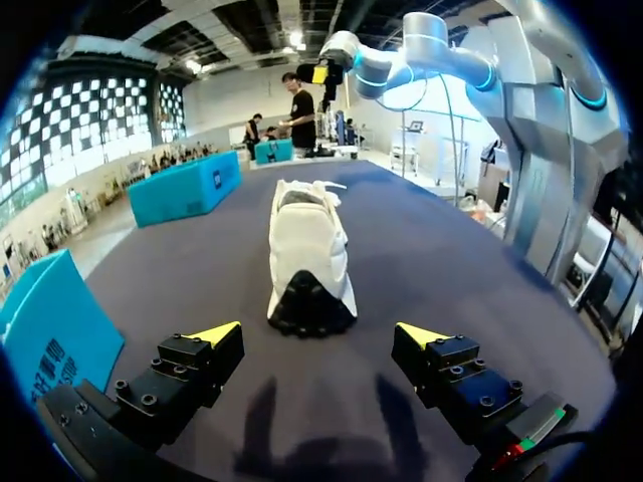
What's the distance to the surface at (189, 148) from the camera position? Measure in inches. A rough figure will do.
226
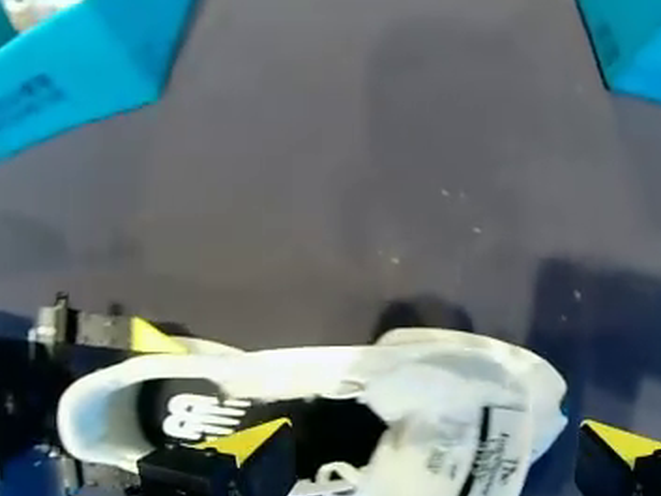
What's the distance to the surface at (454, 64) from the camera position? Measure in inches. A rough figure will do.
12
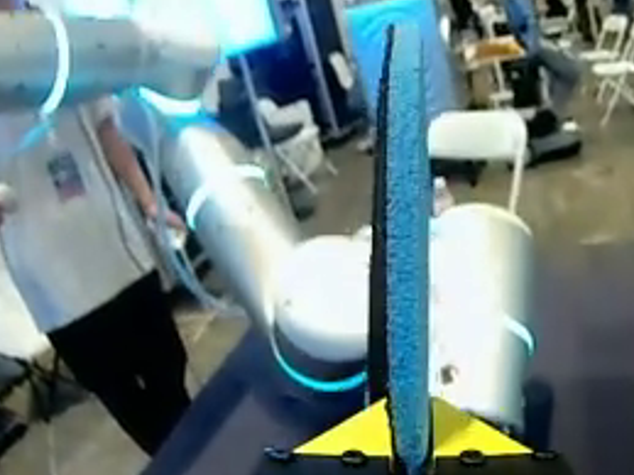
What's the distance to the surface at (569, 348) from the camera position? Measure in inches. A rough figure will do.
21
